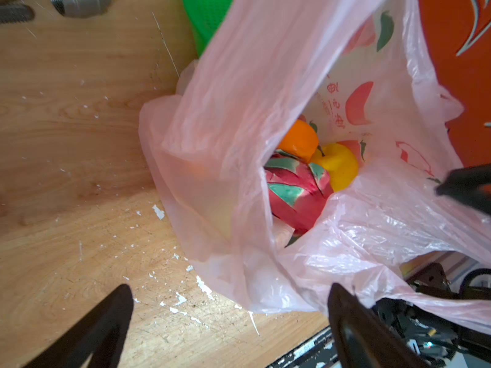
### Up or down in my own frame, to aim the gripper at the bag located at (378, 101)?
up

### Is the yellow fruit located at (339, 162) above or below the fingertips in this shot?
Above.

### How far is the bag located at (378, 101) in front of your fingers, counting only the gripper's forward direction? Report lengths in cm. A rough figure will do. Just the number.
16

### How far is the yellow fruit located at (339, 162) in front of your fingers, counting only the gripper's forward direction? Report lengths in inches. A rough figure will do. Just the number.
9

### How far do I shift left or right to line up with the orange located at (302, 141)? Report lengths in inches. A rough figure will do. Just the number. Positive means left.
-4

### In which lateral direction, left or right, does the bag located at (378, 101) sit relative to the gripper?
right

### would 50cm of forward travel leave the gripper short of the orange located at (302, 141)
No.

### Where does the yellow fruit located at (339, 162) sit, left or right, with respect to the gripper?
right

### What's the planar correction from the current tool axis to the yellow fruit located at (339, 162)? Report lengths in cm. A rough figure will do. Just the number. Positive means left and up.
[-16, -3]

